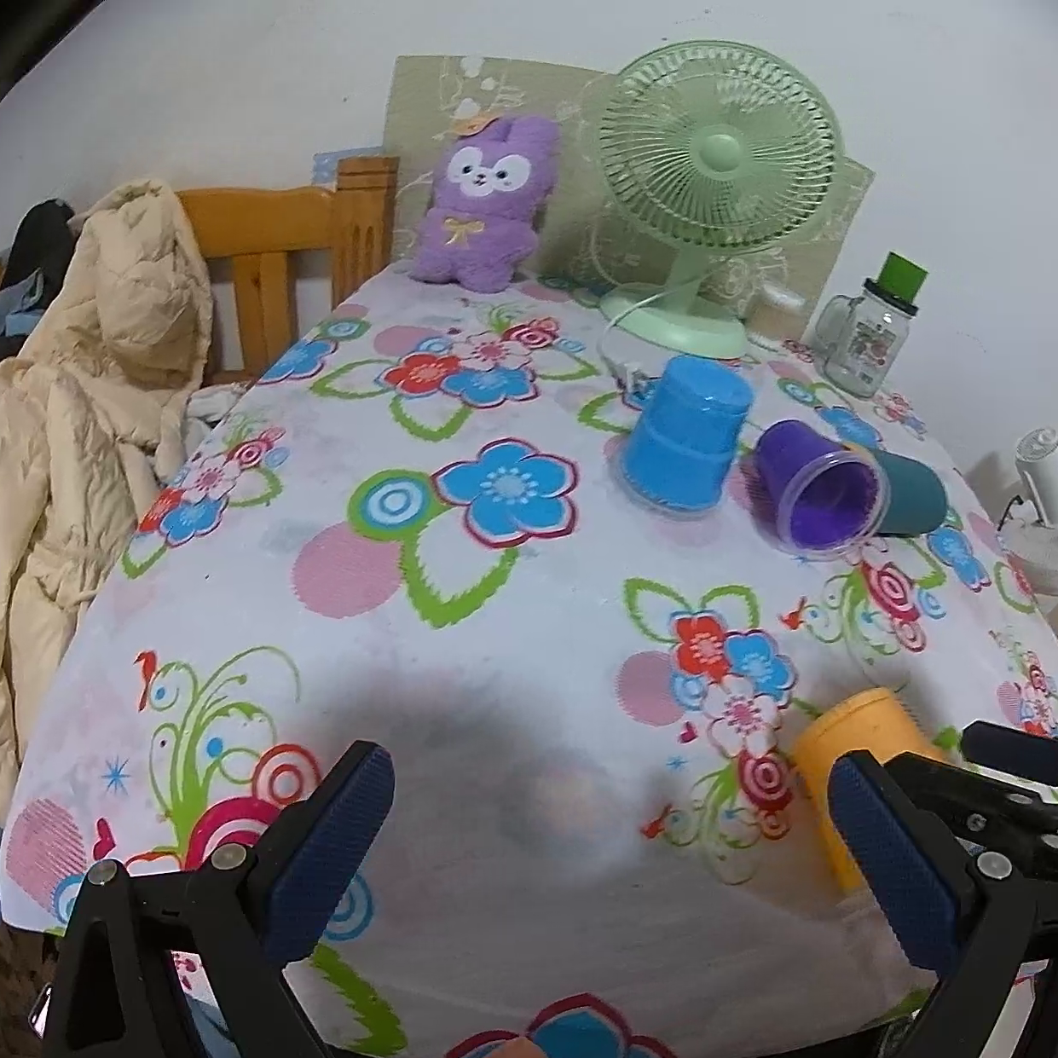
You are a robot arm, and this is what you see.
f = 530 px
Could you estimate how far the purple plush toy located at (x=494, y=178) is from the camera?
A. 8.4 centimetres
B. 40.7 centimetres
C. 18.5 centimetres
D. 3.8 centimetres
B
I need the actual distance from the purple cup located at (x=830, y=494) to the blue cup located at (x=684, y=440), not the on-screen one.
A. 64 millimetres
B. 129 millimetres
B
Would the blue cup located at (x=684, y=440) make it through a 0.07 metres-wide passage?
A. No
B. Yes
B
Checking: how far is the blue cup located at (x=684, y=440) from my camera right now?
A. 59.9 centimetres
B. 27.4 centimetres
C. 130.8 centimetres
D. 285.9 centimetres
B
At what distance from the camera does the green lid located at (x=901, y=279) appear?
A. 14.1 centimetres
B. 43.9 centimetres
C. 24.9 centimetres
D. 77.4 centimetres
B
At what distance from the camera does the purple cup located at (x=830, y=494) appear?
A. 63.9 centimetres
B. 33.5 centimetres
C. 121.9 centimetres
B
